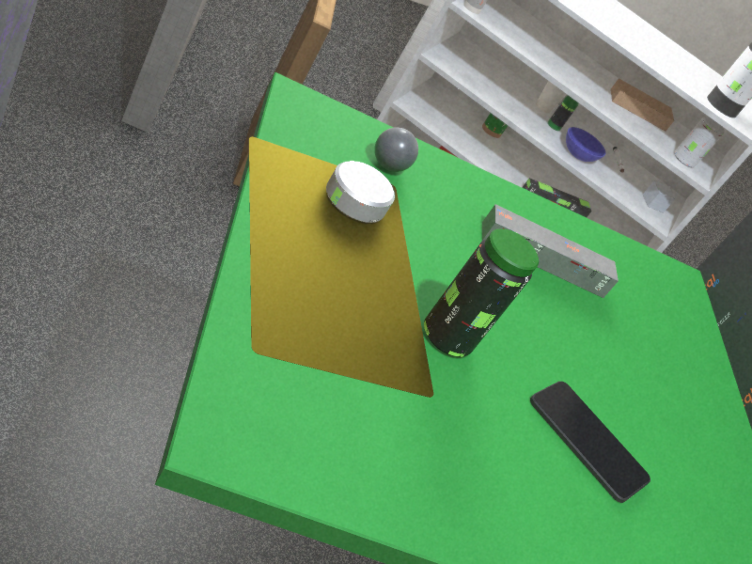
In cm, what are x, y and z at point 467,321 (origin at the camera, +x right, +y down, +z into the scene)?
(10.3, 4.4, 109.6)

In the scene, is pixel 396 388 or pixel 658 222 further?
pixel 658 222

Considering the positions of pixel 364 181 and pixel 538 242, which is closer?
pixel 364 181

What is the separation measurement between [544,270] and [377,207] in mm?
284

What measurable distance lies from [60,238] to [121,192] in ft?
0.862

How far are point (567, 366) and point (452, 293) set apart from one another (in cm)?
22.4

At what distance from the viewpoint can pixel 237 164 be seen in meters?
2.815

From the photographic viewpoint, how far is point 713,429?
4.226ft

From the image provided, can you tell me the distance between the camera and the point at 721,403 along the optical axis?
1.341 meters

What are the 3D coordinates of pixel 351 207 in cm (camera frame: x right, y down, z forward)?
(-3.1, -9.3, 122.3)

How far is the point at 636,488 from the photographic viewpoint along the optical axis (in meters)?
1.114

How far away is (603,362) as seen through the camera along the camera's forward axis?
127.7cm

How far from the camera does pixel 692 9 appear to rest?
4.702 meters

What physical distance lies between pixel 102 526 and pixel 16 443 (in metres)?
0.233

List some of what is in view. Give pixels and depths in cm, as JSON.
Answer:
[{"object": "phone", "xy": [590, 441], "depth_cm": 113.4}, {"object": "can", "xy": [360, 192], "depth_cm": 122.4}]

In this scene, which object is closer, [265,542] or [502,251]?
[502,251]

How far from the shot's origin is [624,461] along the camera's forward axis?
1138mm

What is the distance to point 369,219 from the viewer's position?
48.76 inches
